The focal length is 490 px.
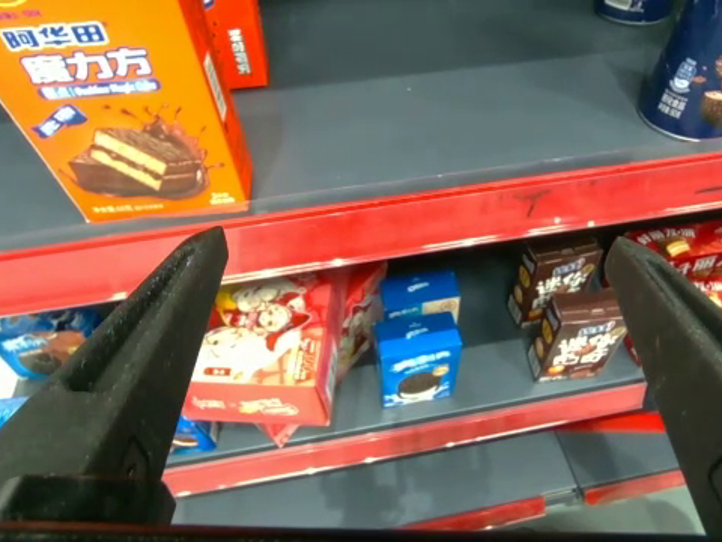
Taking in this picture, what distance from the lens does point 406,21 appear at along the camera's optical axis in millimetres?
452

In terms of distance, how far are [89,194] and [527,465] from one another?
0.999m

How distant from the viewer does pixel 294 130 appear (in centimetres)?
35.5

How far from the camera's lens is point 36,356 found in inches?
26.85

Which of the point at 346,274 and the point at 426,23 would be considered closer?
the point at 426,23

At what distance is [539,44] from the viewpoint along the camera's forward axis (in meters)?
0.418

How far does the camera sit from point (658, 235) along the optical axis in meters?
0.647

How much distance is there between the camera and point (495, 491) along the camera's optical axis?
99.6cm

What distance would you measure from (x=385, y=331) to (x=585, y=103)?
1.054ft

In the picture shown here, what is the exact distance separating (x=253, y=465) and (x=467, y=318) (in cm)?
36.4

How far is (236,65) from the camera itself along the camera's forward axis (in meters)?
0.379

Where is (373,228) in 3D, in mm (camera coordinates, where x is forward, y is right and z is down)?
(314, 8, -27)

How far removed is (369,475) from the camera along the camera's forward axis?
3.321 feet

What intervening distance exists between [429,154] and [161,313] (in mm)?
263

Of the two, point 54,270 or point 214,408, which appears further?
point 214,408

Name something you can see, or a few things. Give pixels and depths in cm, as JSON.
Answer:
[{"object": "shelf", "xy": [500, 190], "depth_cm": 31.2}]

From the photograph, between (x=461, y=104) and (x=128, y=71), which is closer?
(x=128, y=71)

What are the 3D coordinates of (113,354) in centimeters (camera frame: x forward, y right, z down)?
(9.0, -4.5, 1.5)
